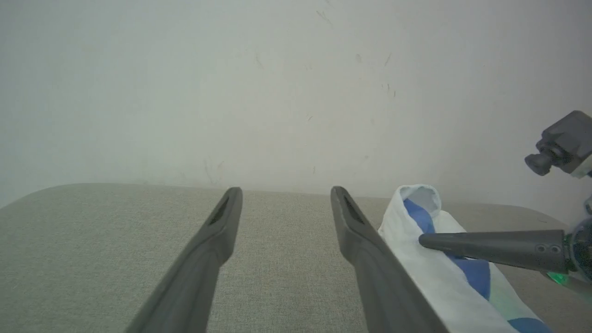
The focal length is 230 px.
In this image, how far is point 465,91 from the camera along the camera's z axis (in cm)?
52.4

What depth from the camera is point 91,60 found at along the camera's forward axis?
0.456 meters

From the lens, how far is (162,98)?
49.8 centimetres

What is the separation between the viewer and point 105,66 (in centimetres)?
46.3

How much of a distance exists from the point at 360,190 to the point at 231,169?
350 mm

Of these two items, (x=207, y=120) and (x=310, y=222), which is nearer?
(x=310, y=222)

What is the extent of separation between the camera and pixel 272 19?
1.458 feet

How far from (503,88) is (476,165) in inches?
8.20

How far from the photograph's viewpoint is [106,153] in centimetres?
54.8

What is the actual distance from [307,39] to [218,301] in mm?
467

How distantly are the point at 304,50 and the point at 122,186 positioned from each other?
0.446 meters

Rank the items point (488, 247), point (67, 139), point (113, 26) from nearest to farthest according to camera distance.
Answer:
point (488, 247) → point (113, 26) → point (67, 139)

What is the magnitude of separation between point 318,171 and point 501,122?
488mm

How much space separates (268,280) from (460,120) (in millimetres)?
586

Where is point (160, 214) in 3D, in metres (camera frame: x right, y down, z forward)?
(-0.204, 0.083, 0.343)

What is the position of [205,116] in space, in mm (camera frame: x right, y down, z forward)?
(-204, -100, 521)

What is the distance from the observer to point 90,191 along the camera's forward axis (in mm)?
399

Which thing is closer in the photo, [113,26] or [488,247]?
[488,247]

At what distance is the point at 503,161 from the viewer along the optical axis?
61.5 centimetres

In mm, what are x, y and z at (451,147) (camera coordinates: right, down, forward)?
(411, -33, 586)

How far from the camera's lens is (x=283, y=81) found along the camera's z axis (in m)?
0.495

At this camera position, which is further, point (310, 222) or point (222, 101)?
point (222, 101)

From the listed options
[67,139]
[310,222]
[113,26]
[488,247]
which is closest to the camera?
[488,247]
